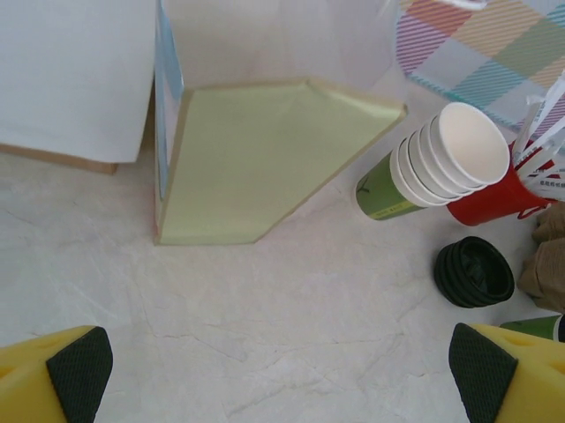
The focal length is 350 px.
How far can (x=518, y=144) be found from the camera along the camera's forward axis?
0.431 m

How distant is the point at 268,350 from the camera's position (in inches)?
14.51

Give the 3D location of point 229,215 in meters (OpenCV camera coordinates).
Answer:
(-0.039, 0.002, 0.286)

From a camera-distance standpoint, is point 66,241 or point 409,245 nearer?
point 66,241

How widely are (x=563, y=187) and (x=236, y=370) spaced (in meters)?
0.420

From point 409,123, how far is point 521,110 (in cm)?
28.0

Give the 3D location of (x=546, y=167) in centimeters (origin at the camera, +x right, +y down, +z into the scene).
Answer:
(32.0, -5.3, 40.7)

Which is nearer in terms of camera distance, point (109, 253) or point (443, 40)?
point (109, 253)

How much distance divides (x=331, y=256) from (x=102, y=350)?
361mm

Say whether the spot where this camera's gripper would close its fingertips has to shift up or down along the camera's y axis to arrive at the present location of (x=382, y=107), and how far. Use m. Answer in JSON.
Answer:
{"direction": "up", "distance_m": 0.084}

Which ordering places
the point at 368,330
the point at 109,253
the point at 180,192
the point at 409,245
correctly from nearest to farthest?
the point at 180,192
the point at 109,253
the point at 368,330
the point at 409,245

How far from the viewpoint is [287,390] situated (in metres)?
0.362

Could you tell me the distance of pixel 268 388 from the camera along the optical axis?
1.169ft

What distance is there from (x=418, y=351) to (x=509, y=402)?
41.3 cm

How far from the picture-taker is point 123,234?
0.351 m

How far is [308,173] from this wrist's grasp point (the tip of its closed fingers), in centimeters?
14.4

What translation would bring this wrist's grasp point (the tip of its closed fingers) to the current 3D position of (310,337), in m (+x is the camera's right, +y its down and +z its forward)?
(0.036, 0.106, 0.297)

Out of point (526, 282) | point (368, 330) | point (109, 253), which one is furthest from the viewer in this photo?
point (526, 282)

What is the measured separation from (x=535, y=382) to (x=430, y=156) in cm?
29.8

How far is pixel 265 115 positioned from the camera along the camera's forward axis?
0.511ft

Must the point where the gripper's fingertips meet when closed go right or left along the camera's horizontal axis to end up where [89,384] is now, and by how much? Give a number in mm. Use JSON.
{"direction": "left", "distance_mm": 46}

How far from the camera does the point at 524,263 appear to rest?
0.553 meters

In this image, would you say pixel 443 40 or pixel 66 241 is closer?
pixel 66 241

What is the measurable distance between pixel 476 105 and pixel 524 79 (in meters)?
0.086

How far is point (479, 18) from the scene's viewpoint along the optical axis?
0.513 m

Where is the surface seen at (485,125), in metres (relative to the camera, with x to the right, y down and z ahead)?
(0.214, -0.090, 0.352)

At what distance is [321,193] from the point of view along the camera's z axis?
1.501ft
